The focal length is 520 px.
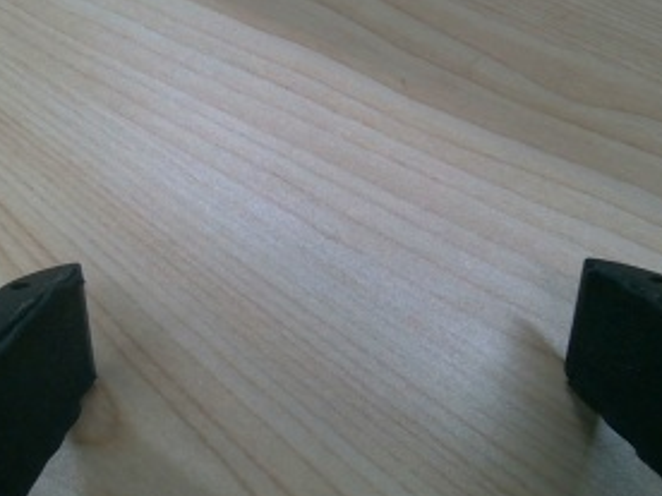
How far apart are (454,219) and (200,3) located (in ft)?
0.305

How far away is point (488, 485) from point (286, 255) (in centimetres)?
5.6

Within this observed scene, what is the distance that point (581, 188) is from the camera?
12.3 cm

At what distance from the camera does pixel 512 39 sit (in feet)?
0.473

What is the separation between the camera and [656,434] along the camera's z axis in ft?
0.240

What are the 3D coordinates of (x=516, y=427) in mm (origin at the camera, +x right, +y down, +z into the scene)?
(33, 33, 98)

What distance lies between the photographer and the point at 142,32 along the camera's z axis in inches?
5.37

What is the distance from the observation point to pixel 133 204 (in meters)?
0.112

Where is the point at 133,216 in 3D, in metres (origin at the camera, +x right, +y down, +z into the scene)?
(-0.043, -0.007, 0.111)

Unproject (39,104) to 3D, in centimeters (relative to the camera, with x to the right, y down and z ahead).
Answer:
(-7.2, -3.6, 12.3)

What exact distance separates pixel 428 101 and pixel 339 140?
0.026 metres

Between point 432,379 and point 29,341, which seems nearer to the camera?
point 29,341

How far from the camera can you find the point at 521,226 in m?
0.118

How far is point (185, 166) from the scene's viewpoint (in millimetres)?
118

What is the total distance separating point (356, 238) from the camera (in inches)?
4.44

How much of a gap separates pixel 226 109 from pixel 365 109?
3.4 centimetres

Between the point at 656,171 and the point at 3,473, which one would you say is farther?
the point at 656,171

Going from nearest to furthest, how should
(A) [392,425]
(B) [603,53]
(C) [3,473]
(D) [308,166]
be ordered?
1. (C) [3,473]
2. (A) [392,425]
3. (D) [308,166]
4. (B) [603,53]

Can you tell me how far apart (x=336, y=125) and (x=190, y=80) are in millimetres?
39

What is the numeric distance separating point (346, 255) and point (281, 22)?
0.237ft

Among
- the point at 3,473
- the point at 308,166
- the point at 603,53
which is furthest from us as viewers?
the point at 603,53

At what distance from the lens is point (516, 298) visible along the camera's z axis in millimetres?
110

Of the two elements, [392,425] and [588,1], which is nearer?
[392,425]
